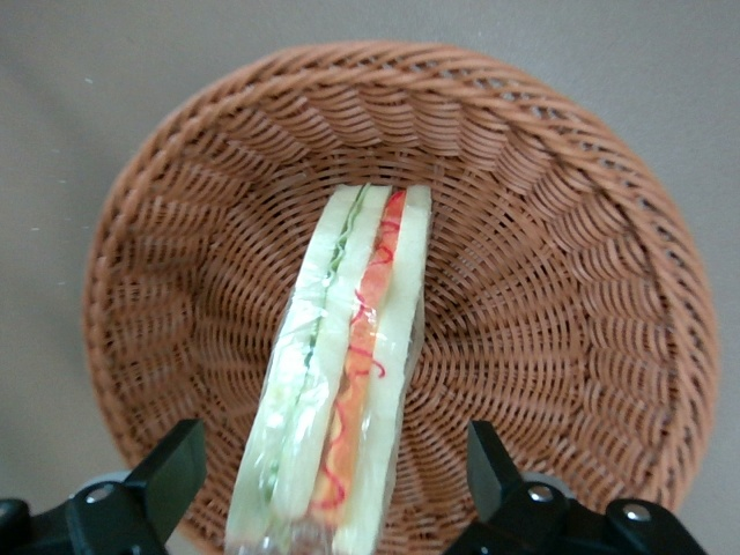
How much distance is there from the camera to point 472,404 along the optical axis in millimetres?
247

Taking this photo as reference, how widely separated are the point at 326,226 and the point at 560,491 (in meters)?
0.124

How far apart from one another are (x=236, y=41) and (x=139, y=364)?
181 mm

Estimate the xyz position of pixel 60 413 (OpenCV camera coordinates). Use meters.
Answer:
(-0.221, 0.092, 0.316)

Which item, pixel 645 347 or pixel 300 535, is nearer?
pixel 300 535

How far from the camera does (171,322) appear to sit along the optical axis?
0.254m

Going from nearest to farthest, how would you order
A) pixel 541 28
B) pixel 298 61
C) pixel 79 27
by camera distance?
pixel 298 61, pixel 541 28, pixel 79 27

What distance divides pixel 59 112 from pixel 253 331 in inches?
6.64

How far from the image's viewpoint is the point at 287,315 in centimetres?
16.6

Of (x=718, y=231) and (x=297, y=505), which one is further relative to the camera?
(x=718, y=231)

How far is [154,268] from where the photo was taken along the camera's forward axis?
0.768 ft

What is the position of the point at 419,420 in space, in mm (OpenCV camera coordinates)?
(26, 78, 257)

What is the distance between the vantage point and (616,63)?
20.6 centimetres

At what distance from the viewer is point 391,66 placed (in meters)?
0.171

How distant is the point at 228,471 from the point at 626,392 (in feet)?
0.735

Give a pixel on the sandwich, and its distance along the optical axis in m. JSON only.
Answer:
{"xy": [347, 382], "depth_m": 0.151}

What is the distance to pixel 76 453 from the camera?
32.3cm

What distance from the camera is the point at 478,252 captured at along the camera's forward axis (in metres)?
0.221
